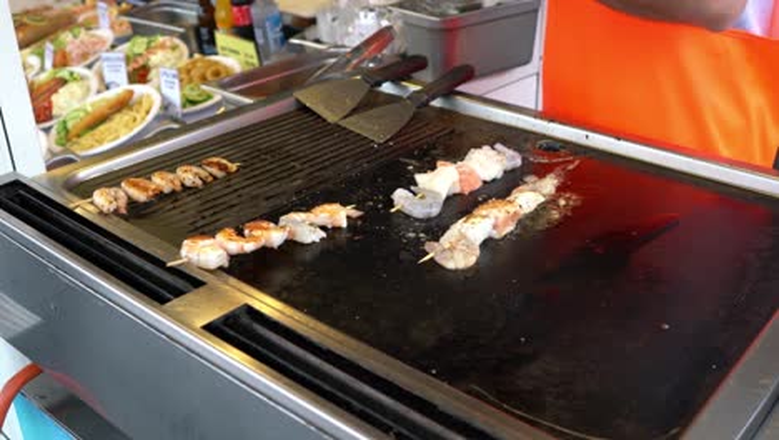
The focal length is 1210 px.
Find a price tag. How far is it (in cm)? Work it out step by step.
Pixel: (170, 92)
Opposite edges: (167, 69), (177, 117)
Size in the image = sqrt((177 - 167)^2 + (117 - 69)^2) = 49 px
Real size: about 9.6 cm
Depth = focal length * real size / size in the image = 1210 * 9.6 / 49 = 237.1 cm
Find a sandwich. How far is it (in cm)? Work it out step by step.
Pixel: (90, 117)
Opposite edges: (55, 137), (133, 92)
Size in the image = sqrt((133 - 55)^2 + (137 - 92)^2) = 90 px
Real size: about 17.2 cm
Depth = focal length * real size / size in the image = 1210 * 17.2 / 90 = 231.2 cm
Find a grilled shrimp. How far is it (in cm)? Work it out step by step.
Pixel: (333, 215)
Opposite edges: (310, 217), (362, 214)
Size in the image = sqrt((362 - 310)^2 + (217 - 214)^2) = 52 px
Real size: about 6.3 cm
Depth = focal length * real size / size in the image = 1210 * 6.3 / 52 = 146.6 cm
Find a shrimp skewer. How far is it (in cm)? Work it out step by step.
Pixel: (157, 185)
Opposite edges: (70, 207), (238, 164)
Size in the image = sqrt((238 - 70)^2 + (207 - 164)^2) = 173 px
Real size: about 22.3 cm
Depth = focal length * real size / size in the image = 1210 * 22.3 / 173 = 156.0 cm
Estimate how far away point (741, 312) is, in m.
1.298
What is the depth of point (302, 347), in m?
1.263
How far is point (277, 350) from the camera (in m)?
1.261
